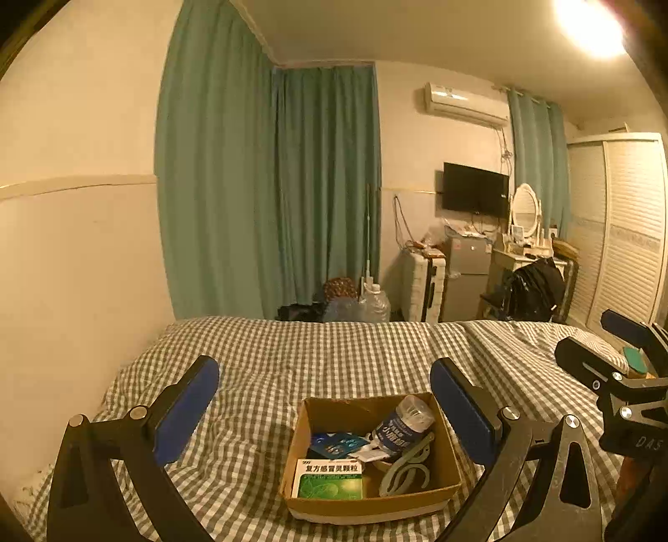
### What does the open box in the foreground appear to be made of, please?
It appears to be made of cardboard.

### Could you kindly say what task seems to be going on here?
The grippers seem to be handling or sorting the items in the box.

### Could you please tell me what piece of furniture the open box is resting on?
On the bed.

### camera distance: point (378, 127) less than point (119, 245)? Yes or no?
no

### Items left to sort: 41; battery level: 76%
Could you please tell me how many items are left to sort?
41 items

